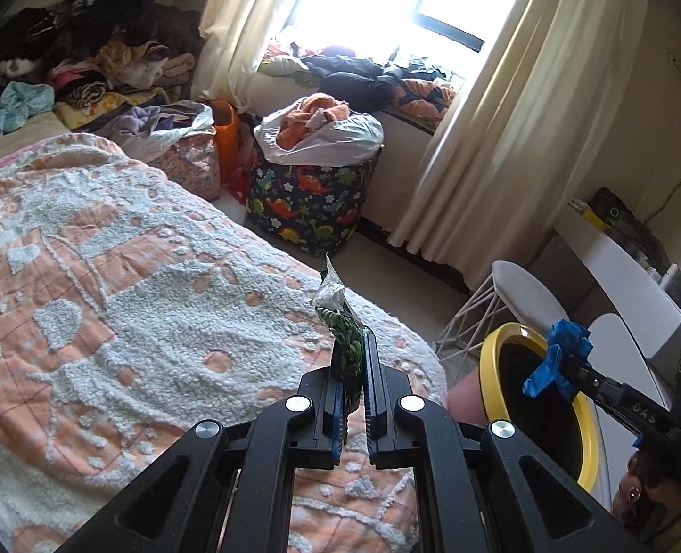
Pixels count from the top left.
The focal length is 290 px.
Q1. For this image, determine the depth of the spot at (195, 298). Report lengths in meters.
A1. around 0.24 m

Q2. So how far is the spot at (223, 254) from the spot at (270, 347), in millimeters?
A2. around 117 mm

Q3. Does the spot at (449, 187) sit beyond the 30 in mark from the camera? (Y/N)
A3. Y

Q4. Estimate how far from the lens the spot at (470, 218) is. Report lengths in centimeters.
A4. around 119 cm

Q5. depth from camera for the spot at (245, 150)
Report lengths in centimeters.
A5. around 136 cm

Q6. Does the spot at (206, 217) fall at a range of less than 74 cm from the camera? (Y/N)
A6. Y

